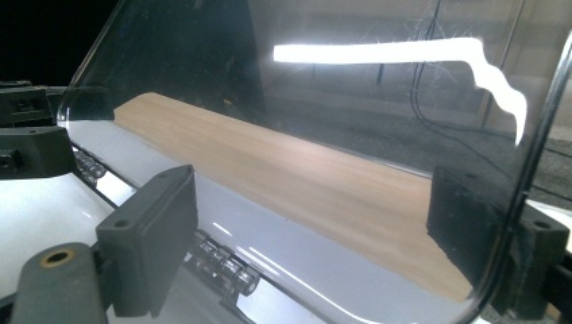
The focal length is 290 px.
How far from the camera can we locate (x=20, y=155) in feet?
0.355

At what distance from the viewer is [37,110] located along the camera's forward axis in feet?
0.619

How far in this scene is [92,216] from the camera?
0.846 feet

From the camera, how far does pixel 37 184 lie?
0.312 meters

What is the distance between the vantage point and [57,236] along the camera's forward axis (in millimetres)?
249

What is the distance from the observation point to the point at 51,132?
0.114 m
